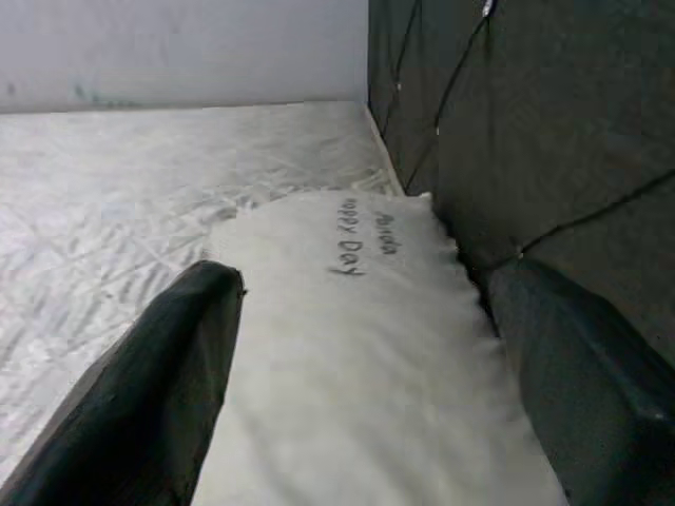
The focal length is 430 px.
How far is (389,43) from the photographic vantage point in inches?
35.52

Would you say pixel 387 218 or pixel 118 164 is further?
pixel 118 164

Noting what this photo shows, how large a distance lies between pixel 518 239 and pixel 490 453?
0.199 metres

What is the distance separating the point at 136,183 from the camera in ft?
2.957

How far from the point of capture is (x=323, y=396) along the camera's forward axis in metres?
0.305

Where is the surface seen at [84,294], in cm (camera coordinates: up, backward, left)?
(-6.6, -63.5, 37.1)

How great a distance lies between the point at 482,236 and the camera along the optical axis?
48.2 centimetres

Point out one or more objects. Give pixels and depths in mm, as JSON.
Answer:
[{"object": "pillow", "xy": [359, 348], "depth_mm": 333}]

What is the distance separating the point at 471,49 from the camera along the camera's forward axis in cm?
47.1

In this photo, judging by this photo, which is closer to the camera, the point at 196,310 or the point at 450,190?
the point at 196,310

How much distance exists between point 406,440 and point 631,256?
0.175 meters

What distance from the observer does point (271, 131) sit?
1.107m

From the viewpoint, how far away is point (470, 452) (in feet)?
0.877

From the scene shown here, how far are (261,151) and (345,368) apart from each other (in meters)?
0.786

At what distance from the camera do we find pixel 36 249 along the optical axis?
72.7 cm

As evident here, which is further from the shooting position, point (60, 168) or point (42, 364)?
point (60, 168)

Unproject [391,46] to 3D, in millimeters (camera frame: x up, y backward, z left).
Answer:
(413, -881, -111)

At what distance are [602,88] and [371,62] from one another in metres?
0.953
